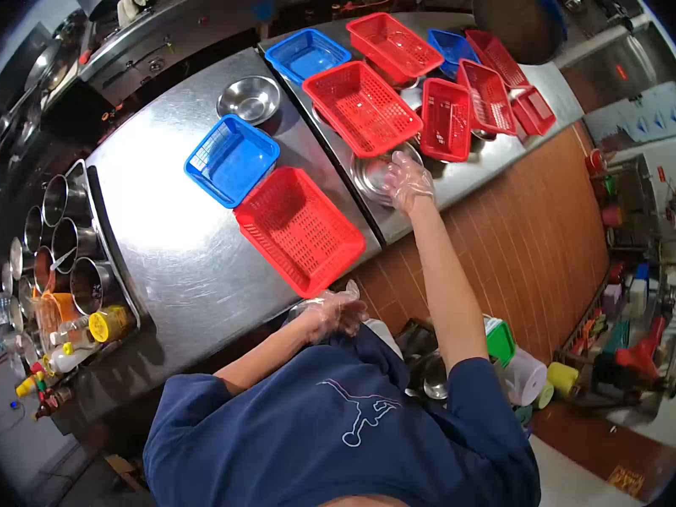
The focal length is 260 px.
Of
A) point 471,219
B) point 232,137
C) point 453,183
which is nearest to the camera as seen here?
point 232,137

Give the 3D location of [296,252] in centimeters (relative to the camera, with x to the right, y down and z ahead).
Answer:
(-10.2, -0.2, 62.9)

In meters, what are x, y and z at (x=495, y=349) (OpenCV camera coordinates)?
(0.858, 0.521, 1.146)

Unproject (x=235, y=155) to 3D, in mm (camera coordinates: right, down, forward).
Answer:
(-251, -242, 570)

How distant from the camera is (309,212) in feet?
2.080

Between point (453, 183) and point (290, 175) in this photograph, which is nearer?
point (290, 175)

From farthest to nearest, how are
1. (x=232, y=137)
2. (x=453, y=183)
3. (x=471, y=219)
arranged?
(x=471, y=219)
(x=453, y=183)
(x=232, y=137)

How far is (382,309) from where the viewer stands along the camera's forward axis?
1505mm

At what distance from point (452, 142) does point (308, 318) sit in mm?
649

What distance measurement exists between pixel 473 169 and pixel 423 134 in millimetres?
242

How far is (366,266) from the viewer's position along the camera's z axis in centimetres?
148.3

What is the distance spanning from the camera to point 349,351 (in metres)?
0.471

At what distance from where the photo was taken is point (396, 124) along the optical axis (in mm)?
593

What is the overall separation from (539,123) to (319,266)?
3.769 feet

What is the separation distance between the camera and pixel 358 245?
1.887 ft

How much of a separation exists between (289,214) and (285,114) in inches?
11.35

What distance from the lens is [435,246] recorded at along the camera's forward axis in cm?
40.2

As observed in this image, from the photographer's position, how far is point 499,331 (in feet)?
4.053

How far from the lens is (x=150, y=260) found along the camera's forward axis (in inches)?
22.30

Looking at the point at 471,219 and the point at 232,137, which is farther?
the point at 471,219

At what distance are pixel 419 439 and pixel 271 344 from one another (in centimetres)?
30.0

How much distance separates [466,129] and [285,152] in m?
0.520
